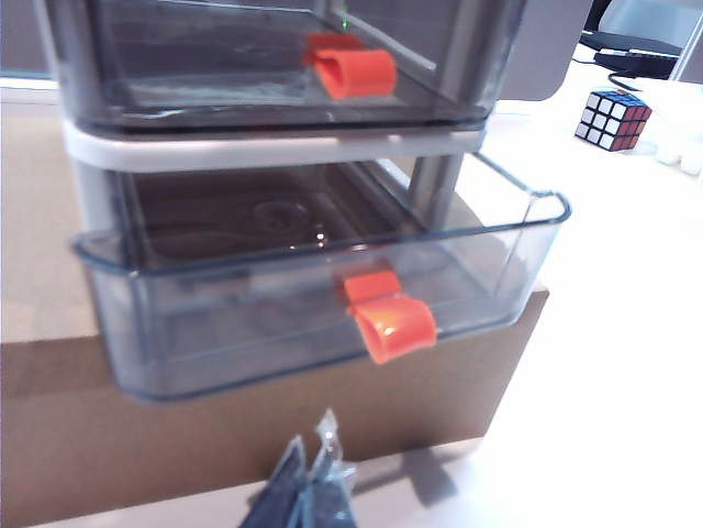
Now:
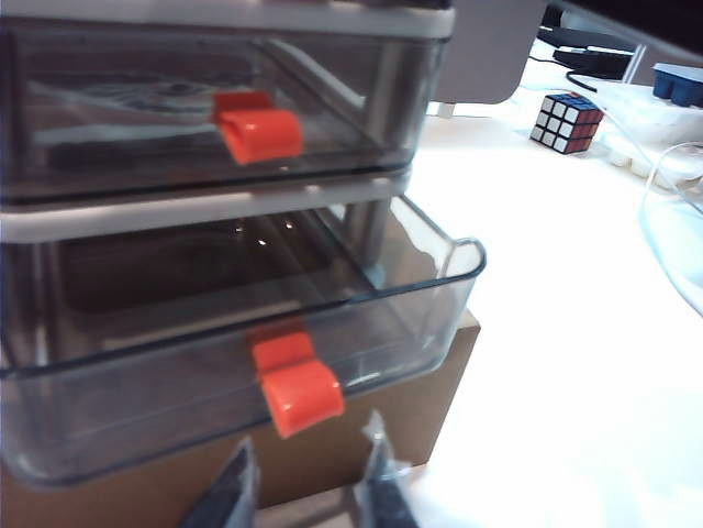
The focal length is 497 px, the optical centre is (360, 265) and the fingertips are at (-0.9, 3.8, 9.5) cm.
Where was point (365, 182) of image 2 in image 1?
[442, 134]
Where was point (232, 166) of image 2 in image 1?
[323, 109]
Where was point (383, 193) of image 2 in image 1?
[459, 148]
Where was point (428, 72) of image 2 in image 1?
[509, 26]
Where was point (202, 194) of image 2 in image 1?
[291, 136]
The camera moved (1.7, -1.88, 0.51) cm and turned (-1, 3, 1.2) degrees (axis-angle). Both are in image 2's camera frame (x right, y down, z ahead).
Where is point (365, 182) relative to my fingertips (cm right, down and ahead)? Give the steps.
Match in image 1: (442, 134)
Lens distortion: small
With the camera's turn undone = (442, 134) rotated by (1, -3, -1.2) degrees = (413, 124)
Shift in y = 124 - 182 = -58 px
Pixels from centre = 124 - 265 = -141 px
Depth = (focal length * move down - pixels from centre * move ahead) / shift = (497 * (-1.88) - (-141) * 0.51) / (-58) = (-934.36 - (-71.91)) / (-58) = -862.45 / (-58) = 14.9 cm
Right of the camera = (x - centre x) * depth / focal length = (365 - 360) * 14.9 / 497 = 0.1 cm
Down from the camera = (y - centre y) * depth / focal length = (182 - 265) * 14.9 / 497 = -2.5 cm
From the fingertips = (right, down, depth) - fingertips = (0.1, -2.5, 14.9) - (-0.9, 3.8, 9.5) = (1.0, -6.3, 5.4) cm
Would the fingertips close on that exact spot? no
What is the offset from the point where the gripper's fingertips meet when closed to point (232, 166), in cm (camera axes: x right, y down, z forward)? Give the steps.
Match in image 1: (323, 109)
Lens distortion: small
With the camera's turn undone = (323, 109) rotated by (1, -3, -1.2) degrees = (293, 100)
Shift in y = 100 - 166 = -66 px
Pixels from centre = 100 - 265 = -165 px
Depth = (focal length * move down - pixels from centre * move ahead) / shift = (497 * (-1.88) - (-165) * 0.51) / (-66) = (-934.36 - (-84.15)) / (-66) = -850.21 / (-66) = 12.9 cm
Right of the camera = (x - centre x) * depth / focal length = (232 - 360) * 12.9 / 497 = -3.3 cm
Down from the camera = (y - centre y) * depth / focal length = (166 - 265) * 12.9 / 497 = -2.6 cm
From the fingertips = (right, down, depth) - fingertips = (-3.3, -2.6, 12.9) - (-0.9, 3.8, 9.5) = (-2.4, -6.4, 3.4) cm
Would the fingertips close on that exact spot? no
